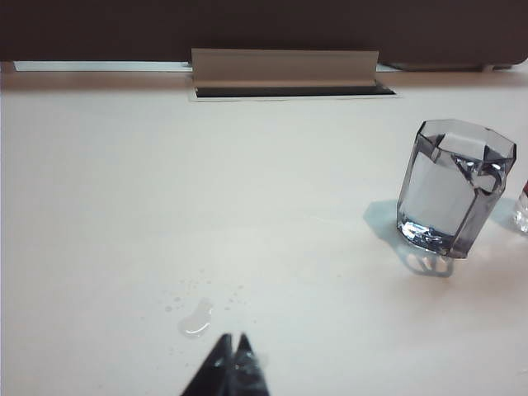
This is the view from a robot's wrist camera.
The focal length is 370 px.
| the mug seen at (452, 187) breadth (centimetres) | 8 |
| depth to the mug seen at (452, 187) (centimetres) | 30 |
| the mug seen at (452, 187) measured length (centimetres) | 12 |
